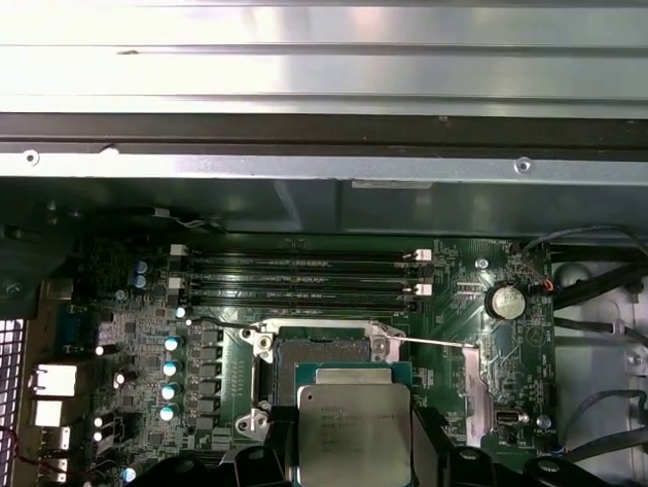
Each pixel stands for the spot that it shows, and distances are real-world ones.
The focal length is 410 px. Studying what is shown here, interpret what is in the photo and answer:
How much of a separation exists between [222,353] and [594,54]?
1.097ft

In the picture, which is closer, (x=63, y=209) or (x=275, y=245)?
(x=63, y=209)

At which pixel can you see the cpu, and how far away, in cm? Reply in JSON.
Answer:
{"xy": [354, 435], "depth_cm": 15.0}

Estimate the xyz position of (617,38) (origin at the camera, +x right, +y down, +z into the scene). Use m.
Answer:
(0.213, -0.149, 0.297)

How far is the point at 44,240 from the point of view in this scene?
199mm

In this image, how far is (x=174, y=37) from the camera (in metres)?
0.31

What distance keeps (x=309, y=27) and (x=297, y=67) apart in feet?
0.11

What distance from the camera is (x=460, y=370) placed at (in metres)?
0.25

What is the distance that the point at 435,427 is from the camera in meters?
0.13

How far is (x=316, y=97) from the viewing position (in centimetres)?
29.9

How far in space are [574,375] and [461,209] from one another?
0.15 metres

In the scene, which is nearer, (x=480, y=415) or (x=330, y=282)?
(x=480, y=415)

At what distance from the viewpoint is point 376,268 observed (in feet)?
0.83

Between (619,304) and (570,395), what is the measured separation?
6.9cm

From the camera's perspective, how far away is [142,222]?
0.793ft

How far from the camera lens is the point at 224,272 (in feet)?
0.85

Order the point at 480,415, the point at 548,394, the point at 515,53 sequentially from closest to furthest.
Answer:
the point at 480,415
the point at 548,394
the point at 515,53

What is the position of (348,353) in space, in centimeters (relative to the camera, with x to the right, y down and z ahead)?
(1.5, 6.7, 24.6)
